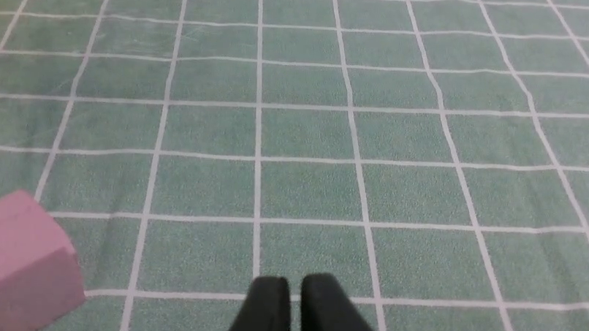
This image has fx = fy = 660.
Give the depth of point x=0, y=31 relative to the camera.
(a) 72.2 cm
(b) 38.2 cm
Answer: b
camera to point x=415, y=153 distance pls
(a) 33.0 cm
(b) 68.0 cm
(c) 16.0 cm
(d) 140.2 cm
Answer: a
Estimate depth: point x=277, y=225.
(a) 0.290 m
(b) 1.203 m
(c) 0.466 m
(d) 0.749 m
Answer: a
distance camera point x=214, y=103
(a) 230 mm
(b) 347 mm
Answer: b
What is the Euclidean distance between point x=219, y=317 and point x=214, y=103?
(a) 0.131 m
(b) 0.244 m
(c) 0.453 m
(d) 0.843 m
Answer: a
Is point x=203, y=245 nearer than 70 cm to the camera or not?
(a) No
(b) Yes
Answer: b
